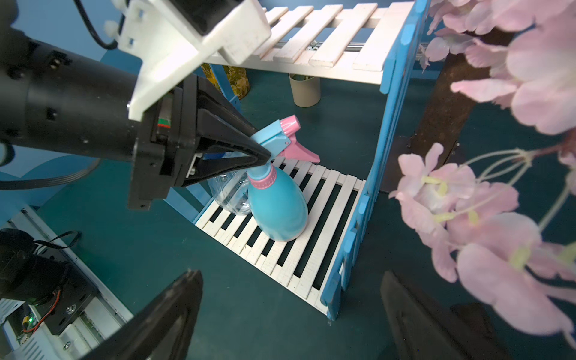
1. To lose sight of the shelf rack at <382, 64> as quickly as possible by panning, which way should the camera go, right or left?
left
2. In a 1x2 grid whose cells are indexed by increasing x, which cell contains the shelf rack at <382, 64>, column 0 or column 1?
column 1
